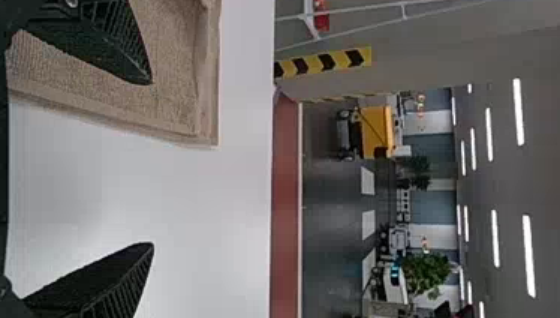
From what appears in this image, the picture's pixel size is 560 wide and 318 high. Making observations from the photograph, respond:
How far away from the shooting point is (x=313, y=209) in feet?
11.667

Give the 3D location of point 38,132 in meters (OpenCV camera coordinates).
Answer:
(-0.165, -0.018, 0.219)

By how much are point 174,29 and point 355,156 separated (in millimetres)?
4574

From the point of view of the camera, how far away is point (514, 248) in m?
5.845

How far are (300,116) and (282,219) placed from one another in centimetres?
108.7

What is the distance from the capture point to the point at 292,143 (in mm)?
3027

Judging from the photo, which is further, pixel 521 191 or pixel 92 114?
pixel 521 191

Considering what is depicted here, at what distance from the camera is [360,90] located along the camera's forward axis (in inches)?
105.68

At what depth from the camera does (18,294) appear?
0.207 m

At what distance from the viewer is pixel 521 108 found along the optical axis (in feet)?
17.383

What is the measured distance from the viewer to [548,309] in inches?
172.40

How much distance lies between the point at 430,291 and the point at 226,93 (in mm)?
8804

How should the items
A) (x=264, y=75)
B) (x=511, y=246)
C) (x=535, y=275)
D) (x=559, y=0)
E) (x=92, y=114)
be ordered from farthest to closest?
1. (x=511, y=246)
2. (x=535, y=275)
3. (x=559, y=0)
4. (x=264, y=75)
5. (x=92, y=114)

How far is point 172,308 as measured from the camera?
1.090ft

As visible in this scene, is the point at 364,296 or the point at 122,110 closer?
the point at 122,110

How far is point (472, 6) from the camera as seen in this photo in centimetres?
186.4

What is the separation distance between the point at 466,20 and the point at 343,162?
3.301 m

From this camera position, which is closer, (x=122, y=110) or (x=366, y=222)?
(x=122, y=110)

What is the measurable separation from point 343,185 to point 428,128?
928.5 cm

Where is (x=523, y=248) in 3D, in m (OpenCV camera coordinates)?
(4.059, 1.488, 5.357)

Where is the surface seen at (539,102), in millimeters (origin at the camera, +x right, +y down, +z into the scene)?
(3672, -795, 4557)

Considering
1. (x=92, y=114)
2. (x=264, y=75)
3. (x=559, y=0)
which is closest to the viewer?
(x=92, y=114)

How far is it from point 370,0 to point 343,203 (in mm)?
3301
